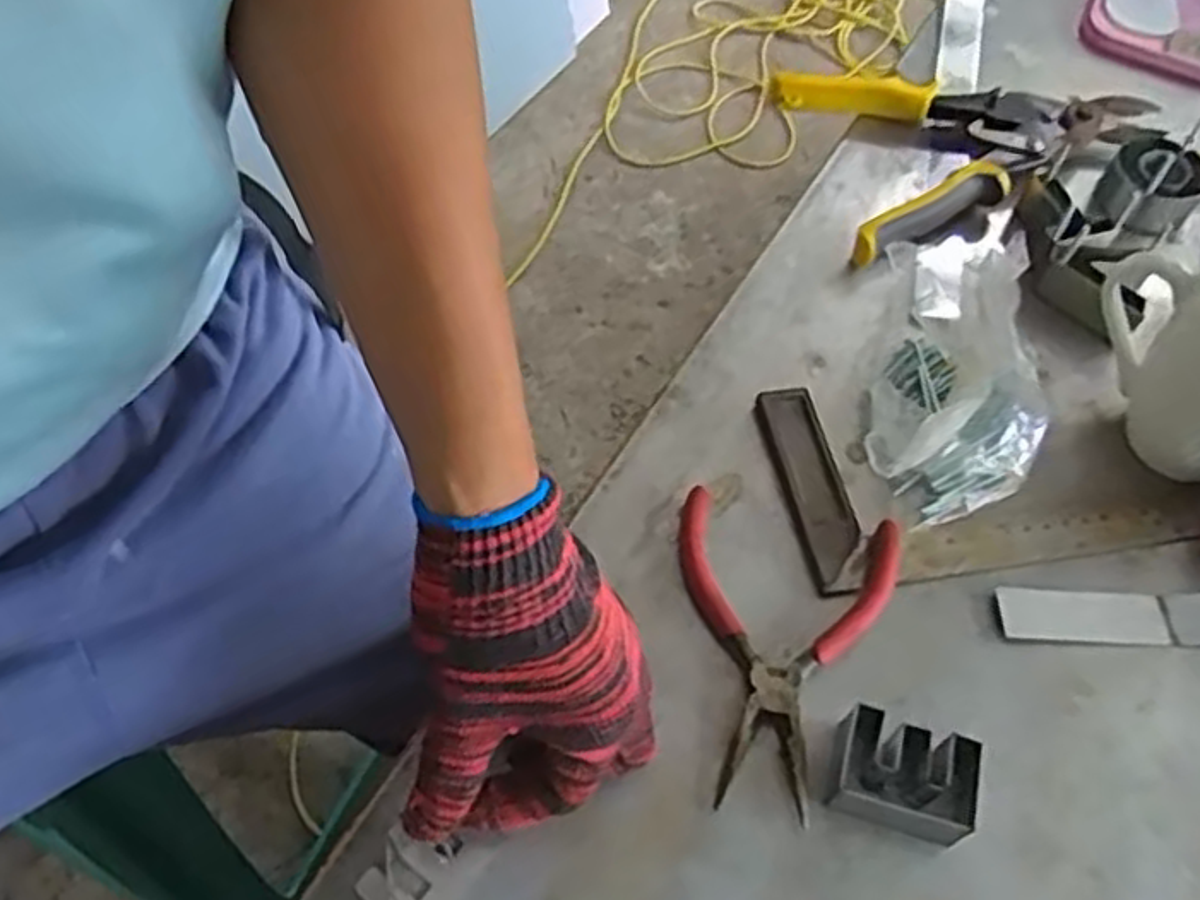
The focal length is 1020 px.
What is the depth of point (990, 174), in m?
0.622
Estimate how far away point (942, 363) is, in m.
0.476
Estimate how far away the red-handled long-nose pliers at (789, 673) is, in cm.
45.8
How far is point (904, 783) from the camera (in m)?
0.409
